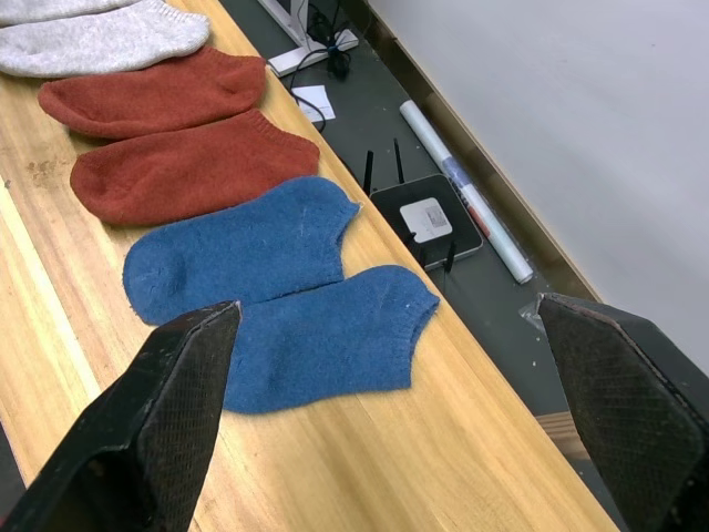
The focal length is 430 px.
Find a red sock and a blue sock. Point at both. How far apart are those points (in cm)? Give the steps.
Red sock: pixel (203, 88), depth ≈ 37.3 cm
Blue sock: pixel (338, 338), depth ≈ 30.2 cm
Offset in the image plane ≈ 23.7 cm
Depth offset = 37.3 - 30.2 = 7.1 cm
Total distance = √(offset in the image plane² + depth offset²) = √(23.7² + 7.1²) = 24.7 cm
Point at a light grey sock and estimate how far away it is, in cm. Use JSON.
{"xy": [131, 38], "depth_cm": 38.3}
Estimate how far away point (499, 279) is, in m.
1.048
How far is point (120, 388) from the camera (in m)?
0.065
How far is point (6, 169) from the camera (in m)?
0.319
